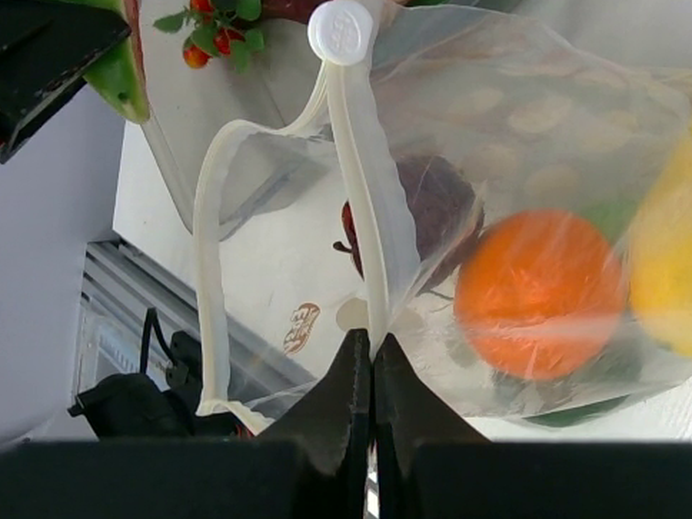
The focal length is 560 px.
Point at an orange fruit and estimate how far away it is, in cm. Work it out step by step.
Pixel: (539, 289)
Edges: (495, 225), (584, 363)
Span in pixels = √((584 - 495)² + (363 - 225)²) = 164 px
Real span ≈ 7.7 cm
Depth = focal length · real span / span in pixels = 560 · 7.7 / 164 = 26.3 cm
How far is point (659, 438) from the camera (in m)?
0.335
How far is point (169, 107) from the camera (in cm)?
47.2
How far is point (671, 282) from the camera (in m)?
0.245
